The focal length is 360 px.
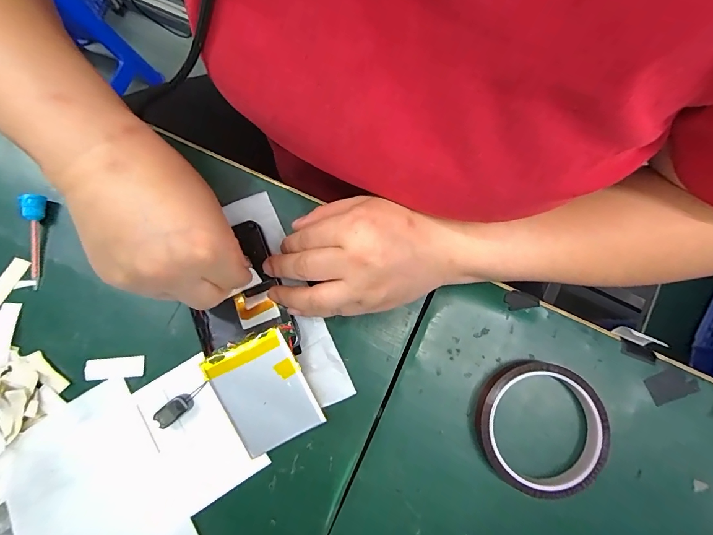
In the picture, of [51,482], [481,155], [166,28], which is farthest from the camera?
[166,28]

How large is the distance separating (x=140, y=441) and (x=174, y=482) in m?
0.040

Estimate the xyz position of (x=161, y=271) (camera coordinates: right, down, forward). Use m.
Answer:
(-0.103, 0.002, 0.191)

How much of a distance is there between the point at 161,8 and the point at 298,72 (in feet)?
3.983

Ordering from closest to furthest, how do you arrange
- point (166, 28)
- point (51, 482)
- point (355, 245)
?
1. point (355, 245)
2. point (51, 482)
3. point (166, 28)

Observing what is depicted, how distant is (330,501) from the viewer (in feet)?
0.875

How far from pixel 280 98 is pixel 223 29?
0.143 ft

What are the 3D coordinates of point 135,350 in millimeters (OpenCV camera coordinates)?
(-175, 65, 287)

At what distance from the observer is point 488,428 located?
0.263 m

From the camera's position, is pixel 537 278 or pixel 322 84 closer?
pixel 322 84

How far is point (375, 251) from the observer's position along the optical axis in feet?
0.748

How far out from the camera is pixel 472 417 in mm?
275

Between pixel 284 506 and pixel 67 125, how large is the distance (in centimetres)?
27.6

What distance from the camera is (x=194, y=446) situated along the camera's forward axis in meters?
0.273

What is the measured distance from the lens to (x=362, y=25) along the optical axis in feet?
0.522

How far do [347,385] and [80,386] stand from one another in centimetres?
20.7

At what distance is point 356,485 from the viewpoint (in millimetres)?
269

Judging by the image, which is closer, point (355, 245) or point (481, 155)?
point (481, 155)

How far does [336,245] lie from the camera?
0.237m

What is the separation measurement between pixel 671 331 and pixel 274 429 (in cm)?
58.1

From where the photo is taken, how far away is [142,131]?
0.656 feet

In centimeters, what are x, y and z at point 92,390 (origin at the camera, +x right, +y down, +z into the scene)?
(-20.2, 9.4, 27.7)
